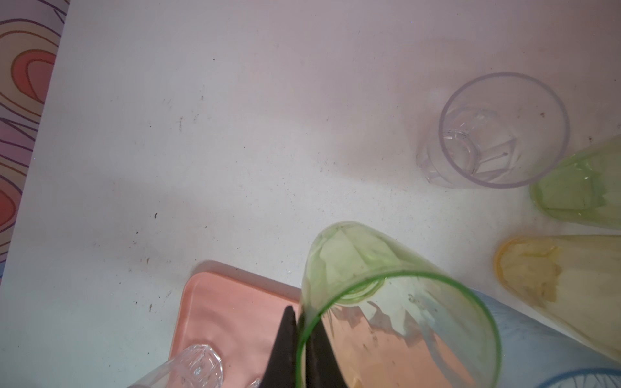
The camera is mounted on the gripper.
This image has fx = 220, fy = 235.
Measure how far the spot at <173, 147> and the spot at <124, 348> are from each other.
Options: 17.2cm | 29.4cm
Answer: 29.4cm
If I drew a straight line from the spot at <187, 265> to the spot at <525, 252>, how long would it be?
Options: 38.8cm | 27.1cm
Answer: 38.8cm
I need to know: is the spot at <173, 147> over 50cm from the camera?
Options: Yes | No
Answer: No
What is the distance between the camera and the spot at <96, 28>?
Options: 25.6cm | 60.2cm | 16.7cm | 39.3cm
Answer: 39.3cm
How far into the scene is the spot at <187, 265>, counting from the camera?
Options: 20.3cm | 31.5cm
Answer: 31.5cm
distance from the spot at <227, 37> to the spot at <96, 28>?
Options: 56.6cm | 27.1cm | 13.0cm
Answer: 27.1cm
